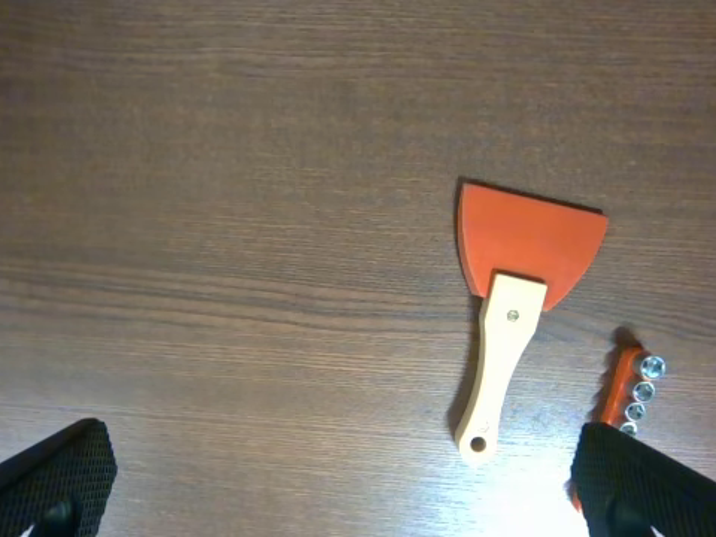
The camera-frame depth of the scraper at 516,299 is 316 mm.
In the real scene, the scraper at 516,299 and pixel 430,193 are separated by 89 mm, point to point.
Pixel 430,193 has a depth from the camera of 328 mm.
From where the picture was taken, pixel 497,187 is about 328 mm away.
